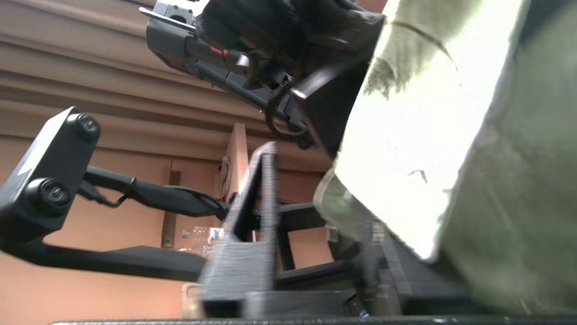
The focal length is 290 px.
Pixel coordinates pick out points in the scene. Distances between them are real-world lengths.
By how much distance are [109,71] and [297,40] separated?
1.363 meters

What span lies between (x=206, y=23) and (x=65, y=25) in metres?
1.312

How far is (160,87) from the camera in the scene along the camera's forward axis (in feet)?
4.434

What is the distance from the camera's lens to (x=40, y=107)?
4.417 ft

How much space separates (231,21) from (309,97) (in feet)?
0.325

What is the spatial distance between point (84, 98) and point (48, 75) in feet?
0.505

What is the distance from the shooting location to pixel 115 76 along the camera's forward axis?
129.4 cm

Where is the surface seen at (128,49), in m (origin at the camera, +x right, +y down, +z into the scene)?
(-0.683, -0.478, 1.215)

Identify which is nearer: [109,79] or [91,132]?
[91,132]

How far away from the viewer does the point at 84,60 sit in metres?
1.236

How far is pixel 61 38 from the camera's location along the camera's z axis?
115.8 cm

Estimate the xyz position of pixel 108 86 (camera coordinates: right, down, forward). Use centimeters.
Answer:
(-82.9, -34.7, 131.4)

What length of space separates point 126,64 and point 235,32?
1277 millimetres

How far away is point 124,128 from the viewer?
57.36 inches

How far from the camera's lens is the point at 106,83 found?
1305 millimetres

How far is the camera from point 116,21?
1136 mm

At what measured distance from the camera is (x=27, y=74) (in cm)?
124.9

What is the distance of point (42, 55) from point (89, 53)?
0.638 ft

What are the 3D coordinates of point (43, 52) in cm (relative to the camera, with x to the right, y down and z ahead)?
(-102.6, -45.7, 119.4)
